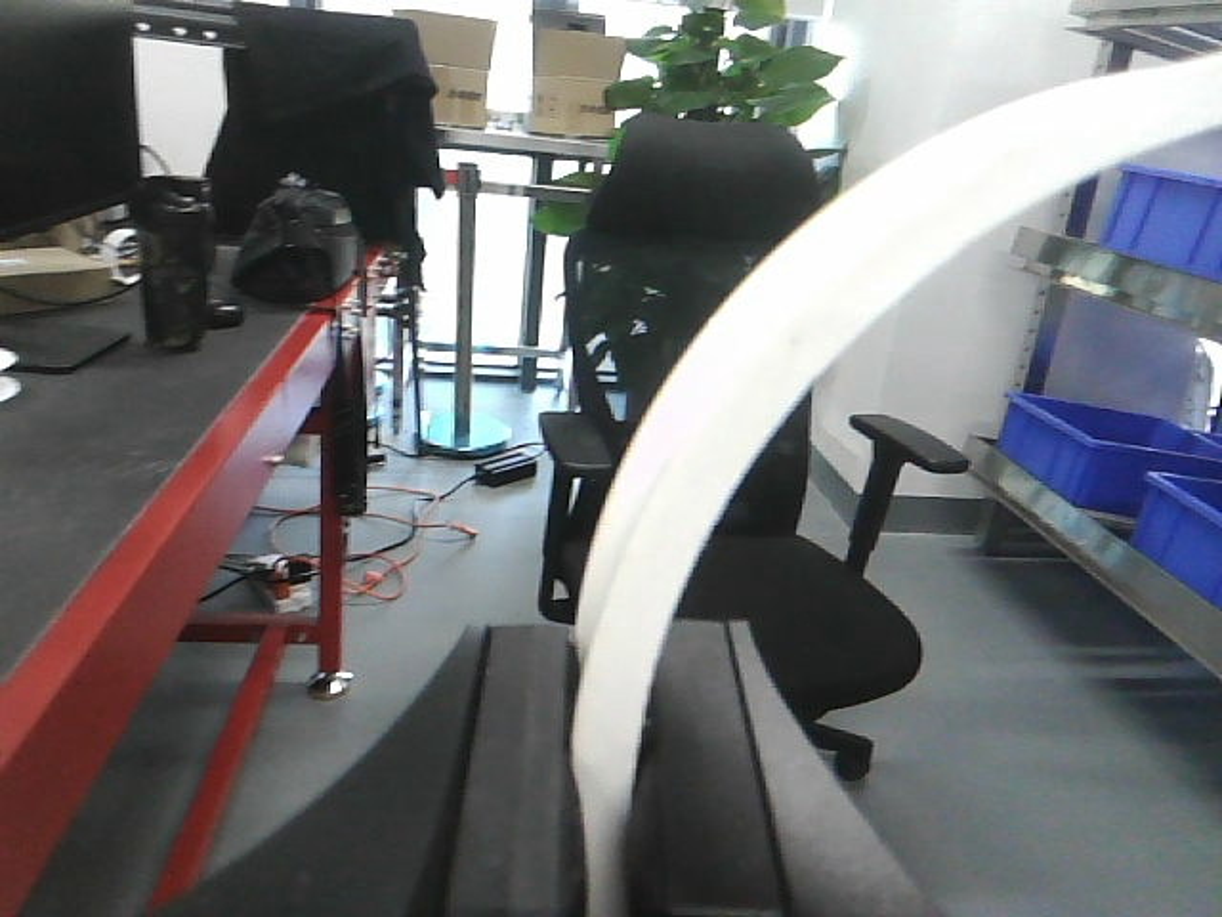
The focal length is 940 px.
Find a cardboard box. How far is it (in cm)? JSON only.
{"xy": [579, 65], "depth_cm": 263.4}
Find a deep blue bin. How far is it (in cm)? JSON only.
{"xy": [1165, 220], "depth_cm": 179.1}
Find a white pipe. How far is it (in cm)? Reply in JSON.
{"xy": [892, 228], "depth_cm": 8.3}
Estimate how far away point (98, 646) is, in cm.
63.2
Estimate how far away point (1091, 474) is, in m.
2.02
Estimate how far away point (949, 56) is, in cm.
219.9
